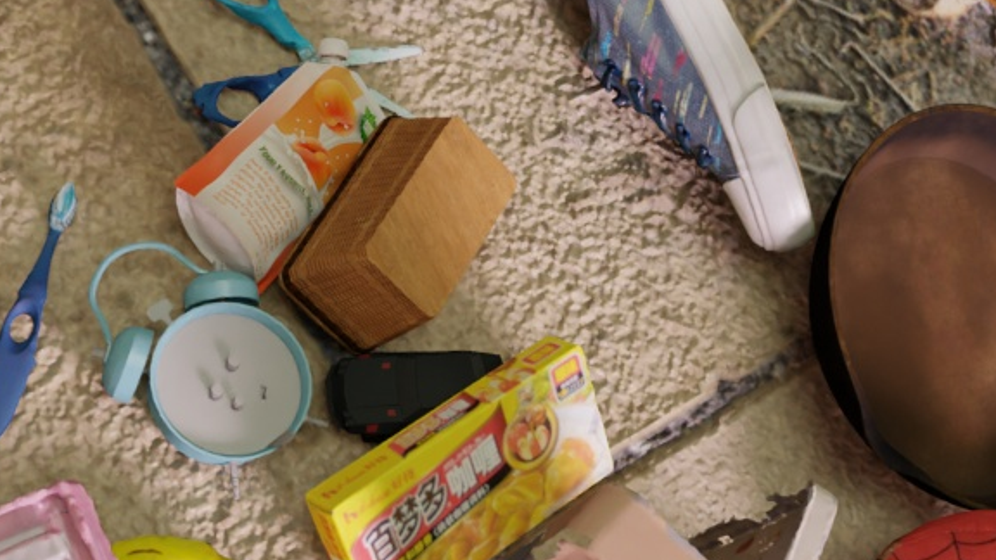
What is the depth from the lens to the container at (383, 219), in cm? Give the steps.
Opposite edges: (472, 128), (330, 337)
Real span across the view ≈ 12.1 cm
Apparent span = √((472 − 330)² + (337 − 128)²) = 253 px
Focal length ≈ 1590 px
Distance = focal length × real span ÷ apparent span = 1590 × 12.1 ÷ 253 = 76.0 cm
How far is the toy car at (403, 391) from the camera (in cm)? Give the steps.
Opposite edges: (331, 366), (503, 362)
Real span across the view ≈ 8.3 cm
Apparent span = √((503 − 331)² + (366 − 362)²) = 172 px
Distance = focal length × real span ÷ apparent span = 1590 × 8.3 ÷ 172 = 76.7 cm
